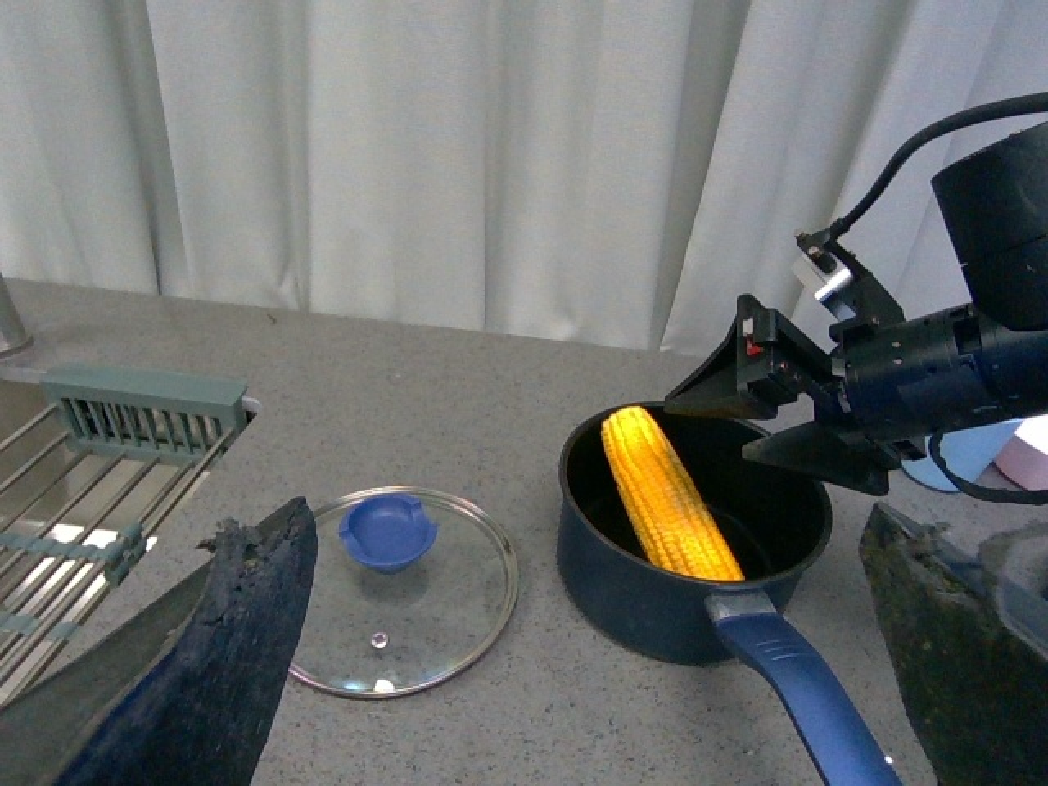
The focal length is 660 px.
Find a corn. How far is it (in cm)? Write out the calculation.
Location: (675, 524)
Opposite edges: (631, 521), (694, 487)
Apparent span = √((694 - 631)² + (521 - 487)²) = 72 px
Physical span ≈ 4.6 cm
Distance from the camera = focal length × physical span / apparent span = 660 × 4.6 / 72 = 42.2 cm
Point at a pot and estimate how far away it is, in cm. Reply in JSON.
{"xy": [773, 514], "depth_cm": 44.9}
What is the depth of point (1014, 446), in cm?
54.8
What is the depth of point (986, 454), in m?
0.52
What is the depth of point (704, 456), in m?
0.48
